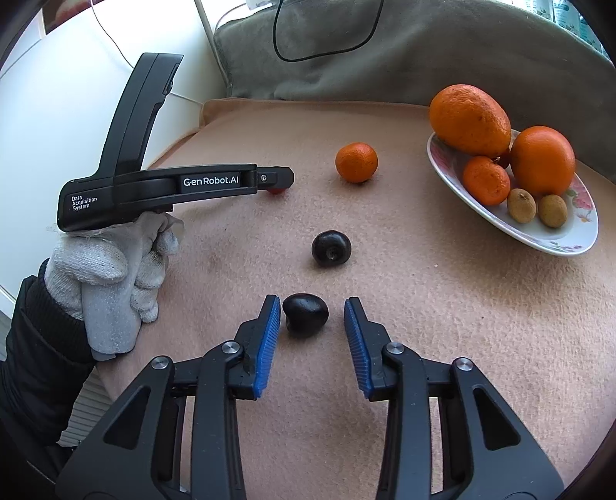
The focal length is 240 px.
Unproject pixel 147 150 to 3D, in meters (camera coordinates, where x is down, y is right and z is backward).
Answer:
(-0.171, -0.297, -0.338)

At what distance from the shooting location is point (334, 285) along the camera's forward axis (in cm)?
14.1

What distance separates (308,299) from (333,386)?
0.047 meters

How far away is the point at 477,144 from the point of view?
132mm

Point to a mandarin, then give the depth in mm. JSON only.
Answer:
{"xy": [355, 162], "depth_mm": 181}

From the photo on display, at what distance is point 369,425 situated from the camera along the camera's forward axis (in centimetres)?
8.4

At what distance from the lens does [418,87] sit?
0.735ft

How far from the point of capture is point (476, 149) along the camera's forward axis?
0.445ft

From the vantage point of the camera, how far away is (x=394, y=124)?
0.830 ft

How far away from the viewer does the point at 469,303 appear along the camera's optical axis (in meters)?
0.111

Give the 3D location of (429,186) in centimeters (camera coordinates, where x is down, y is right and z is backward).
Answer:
(-4.8, 10.1, -17.9)

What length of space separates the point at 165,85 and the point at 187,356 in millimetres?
166

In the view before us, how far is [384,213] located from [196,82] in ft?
1.484

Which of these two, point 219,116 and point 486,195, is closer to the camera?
point 486,195

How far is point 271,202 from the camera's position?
0.208m

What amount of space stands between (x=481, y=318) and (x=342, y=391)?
0.284 ft

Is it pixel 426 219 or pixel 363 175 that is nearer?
pixel 426 219

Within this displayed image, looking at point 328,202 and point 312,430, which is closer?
point 312,430
